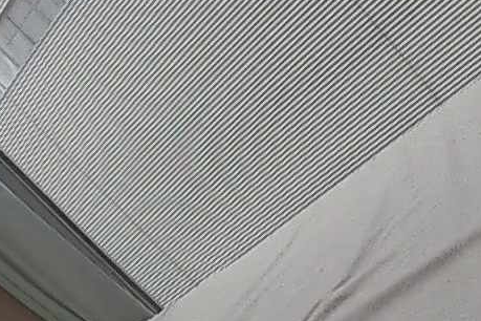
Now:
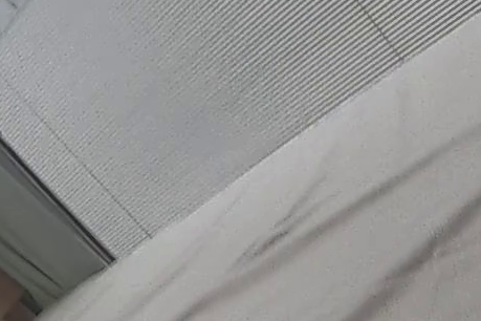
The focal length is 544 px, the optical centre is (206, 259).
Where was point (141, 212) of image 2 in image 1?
[180, 253]
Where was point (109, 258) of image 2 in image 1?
[154, 306]
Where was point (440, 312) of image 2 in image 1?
out of view
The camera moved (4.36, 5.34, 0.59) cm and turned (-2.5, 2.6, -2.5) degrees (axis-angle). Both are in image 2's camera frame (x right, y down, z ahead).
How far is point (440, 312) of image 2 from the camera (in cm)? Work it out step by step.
Same point in image 1: out of view, so can't triangulate
Estimated depth: about 31.8 cm
